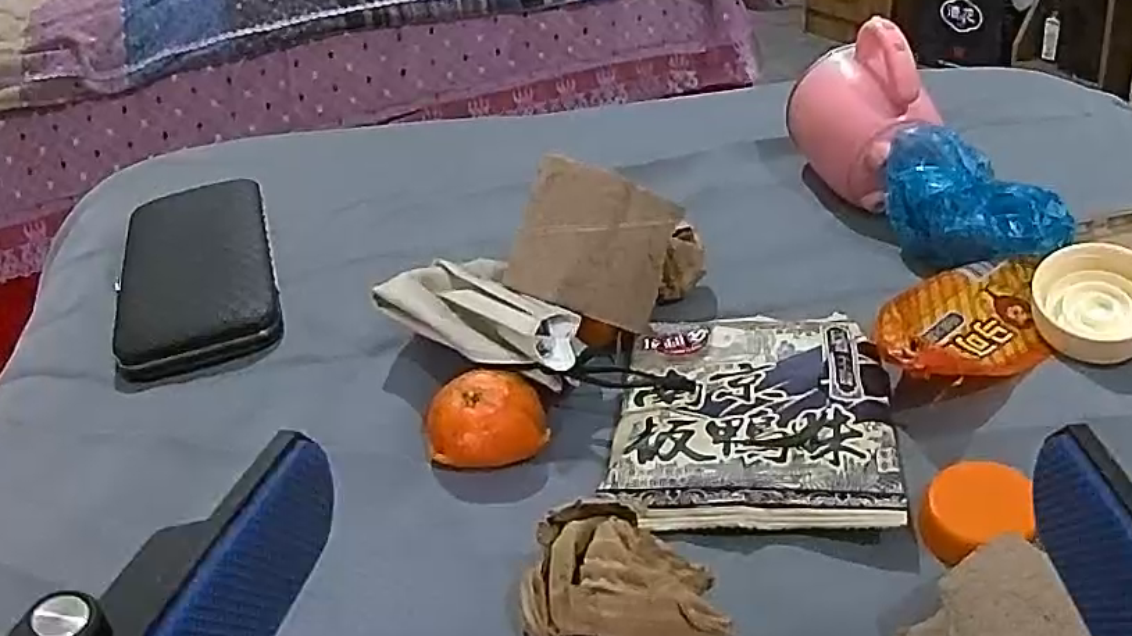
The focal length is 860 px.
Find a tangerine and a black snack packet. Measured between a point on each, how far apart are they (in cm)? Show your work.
Tangerine: at (485, 417), depth ≈ 27.8 cm
Black snack packet: at (756, 424), depth ≈ 28.0 cm
Gap in the image plane ≈ 9.1 cm
Depth gap = 28.0 − 27.8 = 0.2 cm
Straight-line distance = √(gap in the image plane² + depth gap²) = √(9.1² + 0.2²) = 9.1 cm
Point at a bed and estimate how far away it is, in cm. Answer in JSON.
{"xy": [124, 95], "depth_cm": 94.8}
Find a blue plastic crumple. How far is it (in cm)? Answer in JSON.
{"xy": [971, 206], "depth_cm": 37.9}
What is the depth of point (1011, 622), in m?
0.19
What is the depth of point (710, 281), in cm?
39.1
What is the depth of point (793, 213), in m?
0.45
